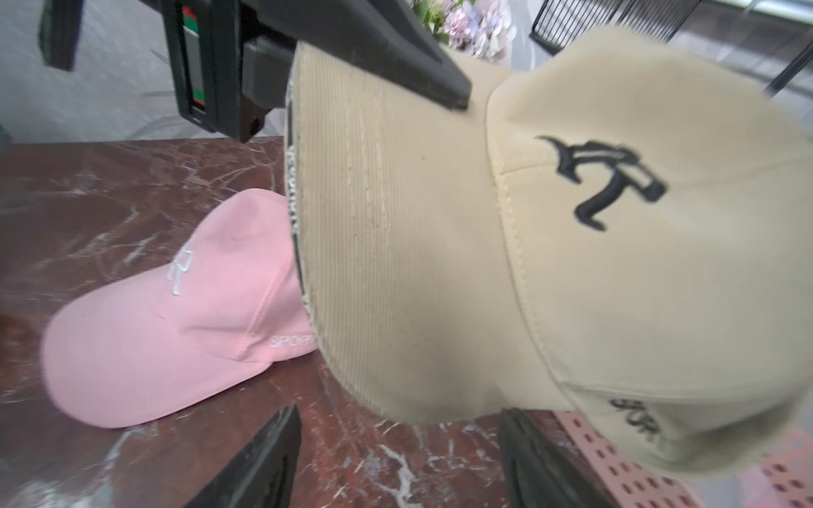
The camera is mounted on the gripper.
> In order to align with the beige cap at pixel (554, 247), should the arm translate left or right?
Right
> How far across, left or right, is the pink baseball cap at pixel (182, 330) from the jaws? In m, please.
Left by 0.190 metres
> how far do the fingers have to go forward to get to the beige cap at pixel (554, 247)
In m, please.
Around 0.037 metres
